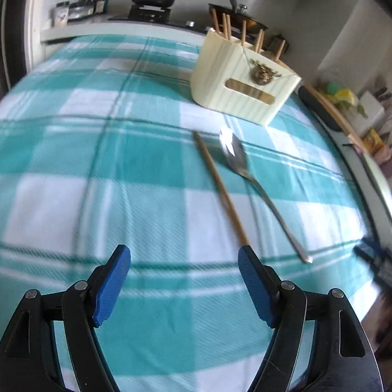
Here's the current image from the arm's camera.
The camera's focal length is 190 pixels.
Input: How far back from the lens is the metal spoon seen at (257, 187)? Measure in millimeters. Reply in plain English.
Output: About 230 millimeters from the camera.
Input: How much distance lies between the spot at pixel (57, 288) and the wooden cutting board seen at (330, 107), point to point? Measure in millimeters. Reply in plain English.
Output: It's about 849 millimeters.
Input: What's the distance from my viewpoint to the cream ribbed utensil holder seen at (244, 81)? Measure in millimeters. Reply in plain English.
Output: Estimated at 246 millimeters.
Input: Which would the camera see as farther away: the single wooden chopstick seen at (222, 189) or the teal checked tablecloth seen at (63, 187)? Reply in plain English.
Output: the single wooden chopstick
Input: Give the depth of the spot at pixel (57, 288) relative to the camera. Measure in millimeters. Reply in plain English.
Output: 102 millimeters, roughly.
Input: For the log: distance between the teal checked tablecloth seen at (63, 187) and the single wooden chopstick seen at (222, 189)? Measure in millimeters. Reply in plain English.
Output: The distance is about 166 millimeters.
Input: Depth order question: does the wooden cutting board seen at (330, 107) come after the spot at pixel (199, 322) going away from the camera?
Output: Yes
Input: The spot at pixel (248, 129) — depth? Measure in millimeters. Reply in plain English.
Output: Maybe 303 millimeters.
